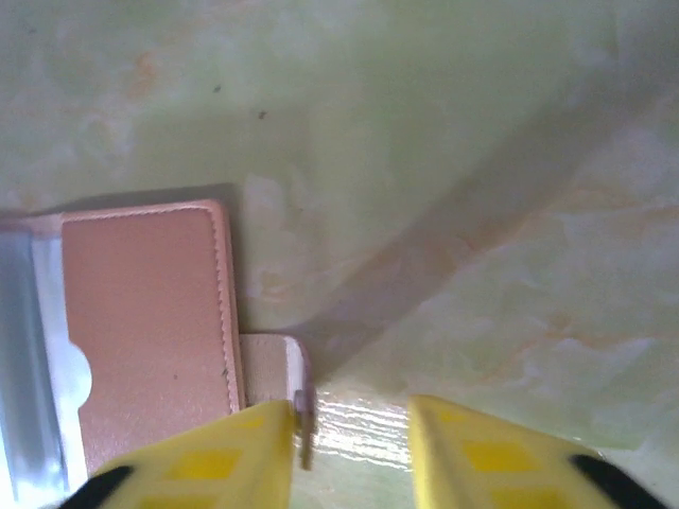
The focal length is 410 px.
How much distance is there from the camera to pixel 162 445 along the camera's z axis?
71mm

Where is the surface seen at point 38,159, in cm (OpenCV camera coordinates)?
(-10.6, -3.3, 14.3)

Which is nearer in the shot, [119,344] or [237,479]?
[237,479]

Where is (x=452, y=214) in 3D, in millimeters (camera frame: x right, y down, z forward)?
(29, -11, 110)

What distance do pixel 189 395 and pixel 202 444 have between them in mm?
61

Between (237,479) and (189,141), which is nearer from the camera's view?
(237,479)

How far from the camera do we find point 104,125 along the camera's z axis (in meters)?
0.14

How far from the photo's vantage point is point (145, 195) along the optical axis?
0.437 ft

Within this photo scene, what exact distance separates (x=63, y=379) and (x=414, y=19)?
0.514 ft

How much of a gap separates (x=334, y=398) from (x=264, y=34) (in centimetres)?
10.9

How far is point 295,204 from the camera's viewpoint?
0.397 feet

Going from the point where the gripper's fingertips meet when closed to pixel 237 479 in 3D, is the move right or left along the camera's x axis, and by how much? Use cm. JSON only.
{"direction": "left", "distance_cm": 1.7}

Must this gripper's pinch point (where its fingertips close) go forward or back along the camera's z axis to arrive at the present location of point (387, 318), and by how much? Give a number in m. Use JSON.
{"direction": "forward", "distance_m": 0.024}

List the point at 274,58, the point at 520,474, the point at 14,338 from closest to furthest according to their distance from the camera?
the point at 520,474
the point at 274,58
the point at 14,338

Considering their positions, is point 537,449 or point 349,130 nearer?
point 537,449

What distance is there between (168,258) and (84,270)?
3.0 cm

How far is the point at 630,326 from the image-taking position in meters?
0.10

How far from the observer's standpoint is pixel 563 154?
10.2 cm

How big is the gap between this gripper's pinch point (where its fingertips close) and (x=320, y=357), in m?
0.03

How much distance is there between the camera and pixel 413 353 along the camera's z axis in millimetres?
116

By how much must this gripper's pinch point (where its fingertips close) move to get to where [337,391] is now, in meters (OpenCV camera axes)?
(-0.003, 0.004, 0.029)

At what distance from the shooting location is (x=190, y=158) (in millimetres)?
128

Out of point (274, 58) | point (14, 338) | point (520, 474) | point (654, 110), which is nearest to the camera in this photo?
point (520, 474)

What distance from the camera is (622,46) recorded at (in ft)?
0.32

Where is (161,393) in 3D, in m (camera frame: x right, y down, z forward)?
(-0.057, 0.044, 0.129)

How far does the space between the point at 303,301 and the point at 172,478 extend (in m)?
0.07

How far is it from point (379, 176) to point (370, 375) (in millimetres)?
57
